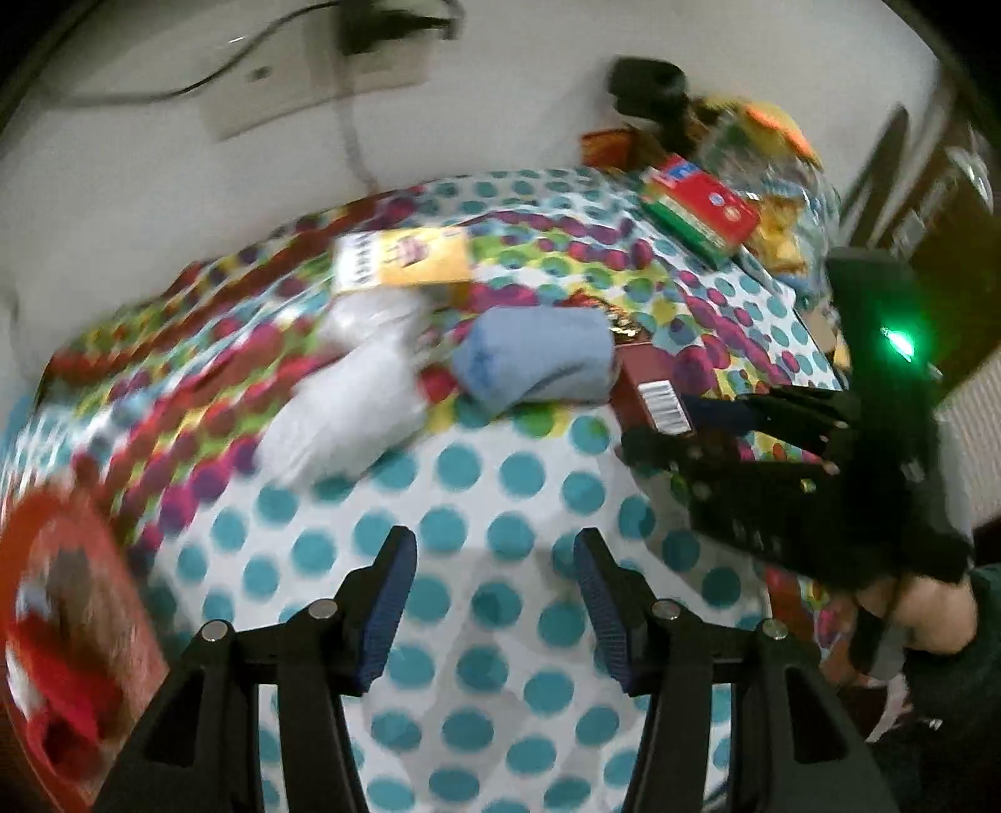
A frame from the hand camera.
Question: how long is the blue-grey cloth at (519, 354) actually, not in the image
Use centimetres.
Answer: about 8.4 cm

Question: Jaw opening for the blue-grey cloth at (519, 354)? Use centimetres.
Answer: about 5.0 cm

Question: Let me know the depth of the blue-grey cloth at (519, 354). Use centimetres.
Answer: about 18.3 cm

